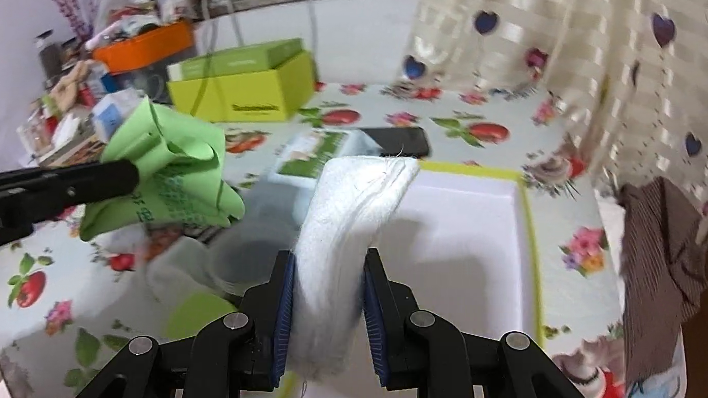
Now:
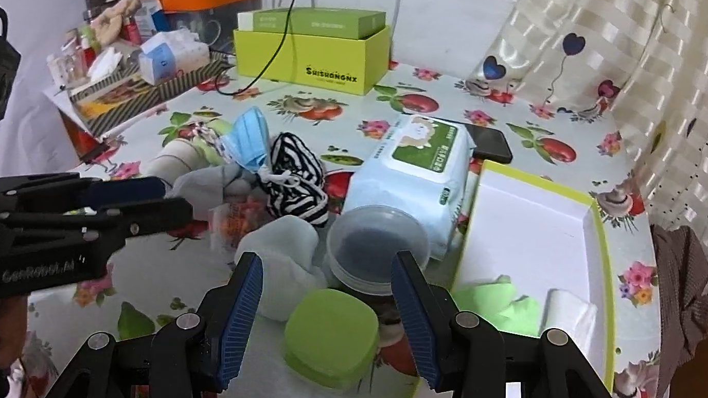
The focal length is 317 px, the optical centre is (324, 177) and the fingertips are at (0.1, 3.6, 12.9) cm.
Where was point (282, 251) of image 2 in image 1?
[183, 268]
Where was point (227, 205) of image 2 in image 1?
[148, 237]
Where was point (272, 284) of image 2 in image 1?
[174, 297]
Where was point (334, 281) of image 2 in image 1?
[221, 290]
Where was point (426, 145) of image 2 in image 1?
[311, 156]
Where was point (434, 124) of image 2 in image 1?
[324, 135]
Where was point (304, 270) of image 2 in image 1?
[200, 283]
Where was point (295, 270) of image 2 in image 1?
[191, 285]
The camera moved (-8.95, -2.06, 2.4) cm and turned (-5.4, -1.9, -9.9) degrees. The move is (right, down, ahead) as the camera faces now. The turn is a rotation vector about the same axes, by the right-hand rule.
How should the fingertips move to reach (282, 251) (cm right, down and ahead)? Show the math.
Match in image 1: (183, 268)
Lens distortion: too large to triangulate
Estimated depth ≈ 21.9 cm
Right of the camera = (x − centre x) × depth / focal length = (282 − 324) × 21.9 / 317 = -2.9 cm
Down from the camera = (y − centre y) × depth / focal length = (251 − 177) × 21.9 / 317 = 5.1 cm
Offset = (right, down, depth) − fingertips = (-2.9, 5.1, 21.9) − (0.1, 3.6, 12.9) = (-3.0, 1.5, 9.0) cm
Between the fingers? no
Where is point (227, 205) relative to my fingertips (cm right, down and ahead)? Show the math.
Match in image 1: (148, 237)
Lens distortion: too large to triangulate
Estimated depth ≈ 26.6 cm
Right of the camera ≈ -8.5 cm
Down from the camera ≈ 2.4 cm
Offset = (right, down, depth) − fingertips = (-8.5, 2.4, 26.6) − (0.1, 3.6, 12.9) = (-8.6, -1.2, 13.7) cm
Between the fingers? no
